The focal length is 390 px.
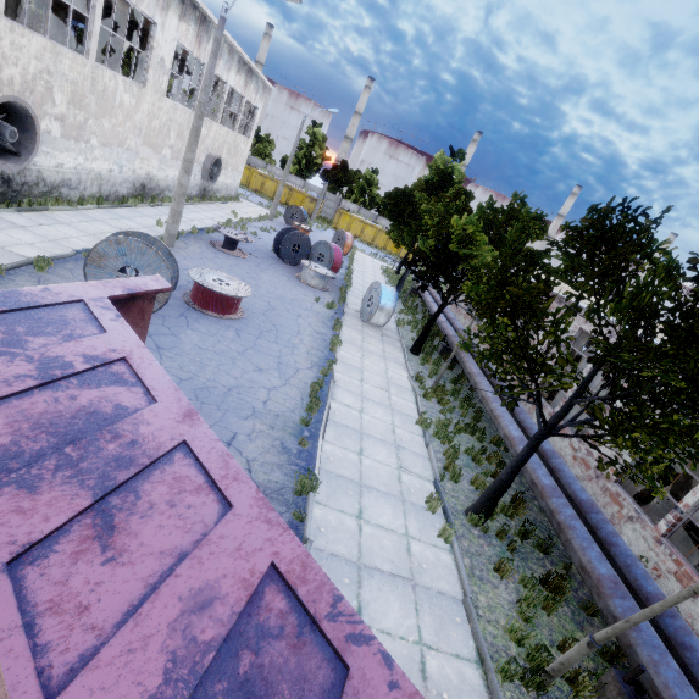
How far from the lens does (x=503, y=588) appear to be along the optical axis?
7.34 meters

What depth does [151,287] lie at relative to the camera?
16.4ft

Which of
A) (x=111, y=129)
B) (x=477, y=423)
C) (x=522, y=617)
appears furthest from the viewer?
(x=111, y=129)

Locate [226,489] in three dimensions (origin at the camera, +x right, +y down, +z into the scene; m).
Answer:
(-0.84, 0.96, 2.63)

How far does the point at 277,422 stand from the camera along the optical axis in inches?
354

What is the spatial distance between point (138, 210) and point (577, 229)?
66.9 ft

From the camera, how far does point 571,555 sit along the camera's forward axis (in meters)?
7.64

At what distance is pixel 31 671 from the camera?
1.46m

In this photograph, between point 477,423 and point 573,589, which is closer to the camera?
point 573,589

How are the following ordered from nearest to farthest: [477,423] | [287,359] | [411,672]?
[411,672] < [287,359] < [477,423]

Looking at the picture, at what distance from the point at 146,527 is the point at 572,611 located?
28.7ft

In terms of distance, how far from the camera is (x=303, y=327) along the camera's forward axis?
15158 millimetres

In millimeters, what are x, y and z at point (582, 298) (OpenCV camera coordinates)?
(4528, -986, 7677)

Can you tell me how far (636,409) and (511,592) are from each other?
414 cm

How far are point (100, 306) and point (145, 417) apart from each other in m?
1.82

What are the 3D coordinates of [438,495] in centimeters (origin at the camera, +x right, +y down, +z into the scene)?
(207, 342, 903)

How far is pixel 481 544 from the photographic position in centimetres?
820

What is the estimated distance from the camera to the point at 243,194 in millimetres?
41467

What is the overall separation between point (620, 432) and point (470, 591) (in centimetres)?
377

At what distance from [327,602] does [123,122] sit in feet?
73.1

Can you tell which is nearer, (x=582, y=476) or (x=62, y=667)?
(x=62, y=667)

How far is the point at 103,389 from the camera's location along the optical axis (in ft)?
9.96

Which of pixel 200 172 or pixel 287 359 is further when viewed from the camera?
pixel 200 172
